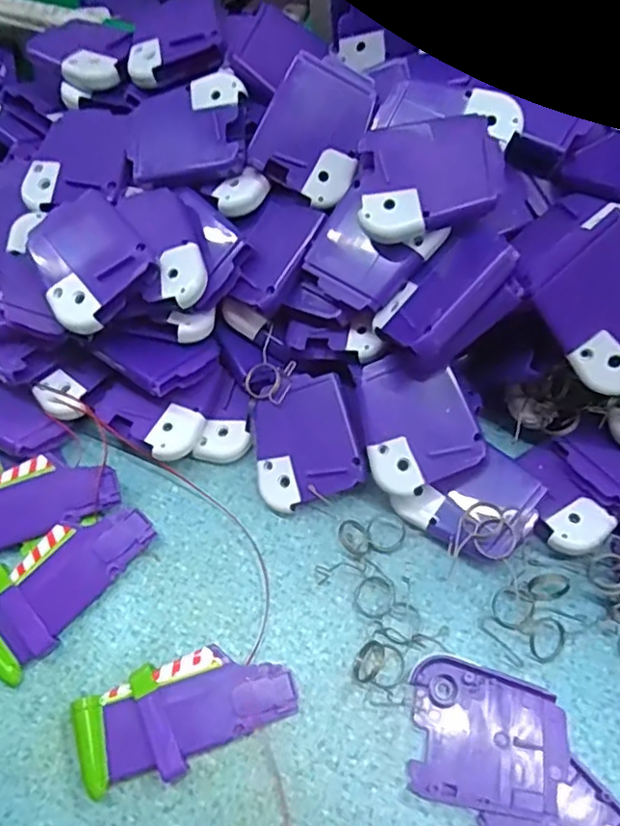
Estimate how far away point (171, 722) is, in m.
0.26
